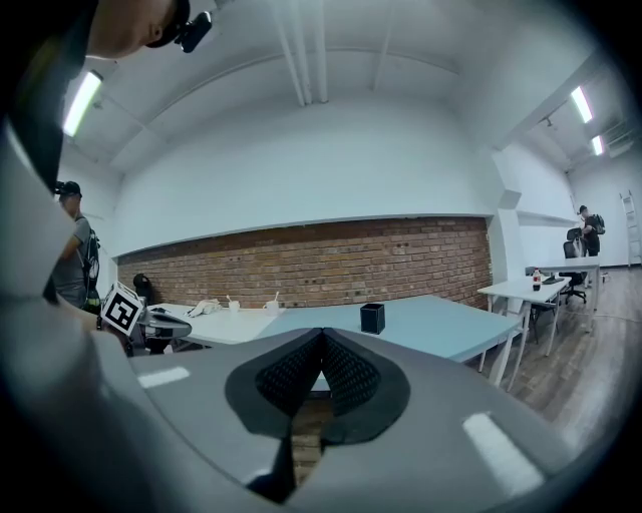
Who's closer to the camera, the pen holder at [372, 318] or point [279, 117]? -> pen holder at [372, 318]
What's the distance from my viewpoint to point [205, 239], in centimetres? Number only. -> 126
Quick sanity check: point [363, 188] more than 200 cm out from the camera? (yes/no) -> no
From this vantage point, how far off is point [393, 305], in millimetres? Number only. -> 960
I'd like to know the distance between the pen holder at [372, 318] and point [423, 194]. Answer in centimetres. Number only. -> 103
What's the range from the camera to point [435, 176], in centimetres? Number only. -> 102
